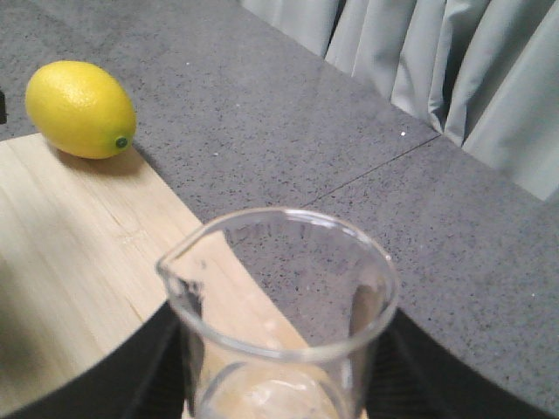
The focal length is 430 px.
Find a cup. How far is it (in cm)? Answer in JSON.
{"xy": [282, 292], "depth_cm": 11.3}
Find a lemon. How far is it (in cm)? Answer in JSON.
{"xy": [79, 105], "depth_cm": 28.6}
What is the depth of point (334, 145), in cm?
45.3
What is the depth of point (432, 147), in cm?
49.6
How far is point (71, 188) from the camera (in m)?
0.304
